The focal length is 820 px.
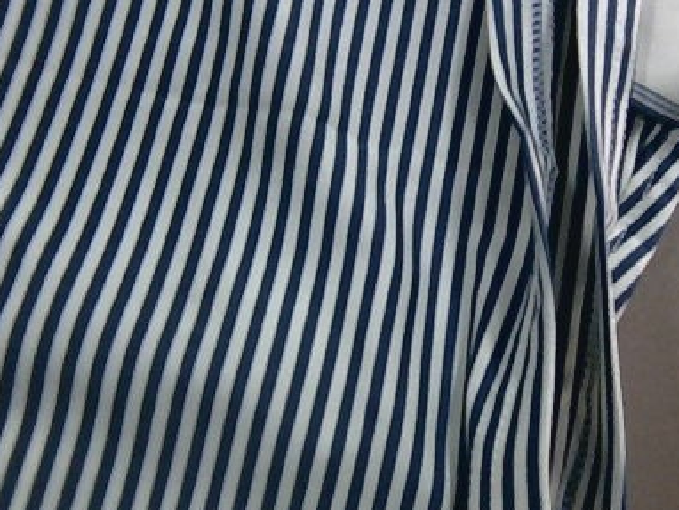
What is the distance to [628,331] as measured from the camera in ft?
0.691

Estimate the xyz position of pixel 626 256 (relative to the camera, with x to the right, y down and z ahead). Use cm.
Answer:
(7.7, 0.0, 21.4)

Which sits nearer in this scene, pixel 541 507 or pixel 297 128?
pixel 541 507

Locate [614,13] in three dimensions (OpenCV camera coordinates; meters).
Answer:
(0.075, -0.066, 0.220)

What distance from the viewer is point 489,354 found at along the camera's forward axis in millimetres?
203

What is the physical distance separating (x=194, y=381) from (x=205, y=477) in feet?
0.075

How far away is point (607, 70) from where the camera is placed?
0.708 ft

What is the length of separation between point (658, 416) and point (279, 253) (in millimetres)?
106

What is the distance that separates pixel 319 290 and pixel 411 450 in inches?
1.80

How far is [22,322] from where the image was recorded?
201mm

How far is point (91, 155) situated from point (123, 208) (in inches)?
0.66

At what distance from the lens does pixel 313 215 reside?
210mm

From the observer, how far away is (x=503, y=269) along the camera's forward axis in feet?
0.685

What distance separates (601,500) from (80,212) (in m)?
0.146

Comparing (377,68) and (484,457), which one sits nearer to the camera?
(484,457)

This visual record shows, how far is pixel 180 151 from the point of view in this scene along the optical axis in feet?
0.712

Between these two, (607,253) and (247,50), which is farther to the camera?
(247,50)

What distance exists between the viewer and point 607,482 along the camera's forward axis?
19.0cm

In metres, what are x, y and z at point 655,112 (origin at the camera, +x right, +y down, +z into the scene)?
(0.088, -0.040, 0.223)

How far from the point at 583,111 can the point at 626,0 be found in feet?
0.119

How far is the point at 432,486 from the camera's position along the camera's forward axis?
0.644ft
